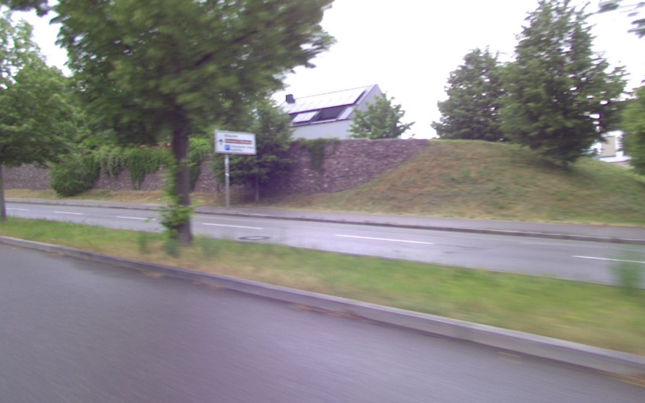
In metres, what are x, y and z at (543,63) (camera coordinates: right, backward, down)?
(9.98, -21.95, -6.08)

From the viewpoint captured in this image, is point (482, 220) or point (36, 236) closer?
point (36, 236)

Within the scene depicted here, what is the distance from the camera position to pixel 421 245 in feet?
37.6

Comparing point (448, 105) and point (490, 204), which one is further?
point (448, 105)

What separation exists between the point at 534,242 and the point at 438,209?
858 centimetres

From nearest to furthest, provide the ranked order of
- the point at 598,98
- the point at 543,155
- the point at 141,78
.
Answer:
the point at 141,78 → the point at 598,98 → the point at 543,155

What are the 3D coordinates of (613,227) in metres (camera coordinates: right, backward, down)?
(8.61, -14.58, 0.74)

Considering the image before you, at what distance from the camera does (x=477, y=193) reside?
20.9m

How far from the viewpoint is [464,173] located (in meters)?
22.6

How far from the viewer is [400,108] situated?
99.7 ft

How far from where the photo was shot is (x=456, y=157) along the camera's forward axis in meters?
23.8

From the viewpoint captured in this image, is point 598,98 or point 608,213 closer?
point 608,213

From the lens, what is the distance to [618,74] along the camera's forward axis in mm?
22176

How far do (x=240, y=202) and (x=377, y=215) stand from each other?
437 inches

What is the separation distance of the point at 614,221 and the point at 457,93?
1553 centimetres

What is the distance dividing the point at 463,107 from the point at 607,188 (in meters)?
10.1

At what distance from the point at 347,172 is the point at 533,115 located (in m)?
9.29

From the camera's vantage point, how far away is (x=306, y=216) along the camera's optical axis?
785 inches

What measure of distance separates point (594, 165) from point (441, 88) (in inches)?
387

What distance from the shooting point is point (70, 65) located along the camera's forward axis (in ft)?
28.7

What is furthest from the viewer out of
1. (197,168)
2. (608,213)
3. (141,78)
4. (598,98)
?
(197,168)

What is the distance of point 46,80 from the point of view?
15321 mm

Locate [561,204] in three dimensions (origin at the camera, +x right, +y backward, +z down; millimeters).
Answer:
(9571, -19770, 121)
